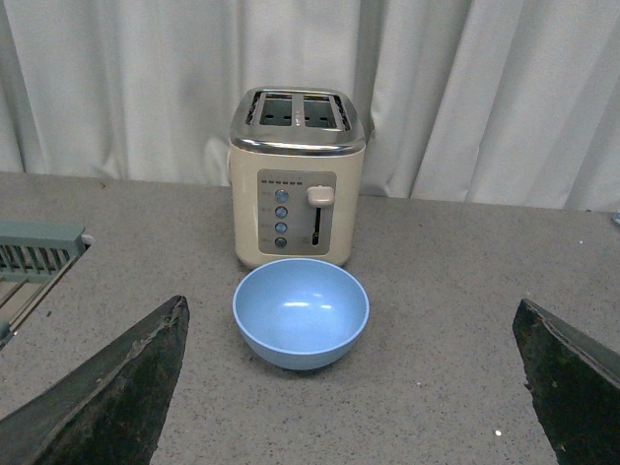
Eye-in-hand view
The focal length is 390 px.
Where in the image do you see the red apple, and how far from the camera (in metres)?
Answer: There isn't a red apple in this view.
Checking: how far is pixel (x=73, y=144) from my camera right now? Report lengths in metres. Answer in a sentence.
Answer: The photo places pixel (x=73, y=144) at a depth of 0.689 m.
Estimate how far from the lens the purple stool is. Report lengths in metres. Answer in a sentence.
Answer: No purple stool in view, so I can't say.
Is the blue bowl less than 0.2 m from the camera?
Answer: no
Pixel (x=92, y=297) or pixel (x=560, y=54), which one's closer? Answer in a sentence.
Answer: Of pixel (x=560, y=54) and pixel (x=92, y=297), nearest the camera position is pixel (x=92, y=297).
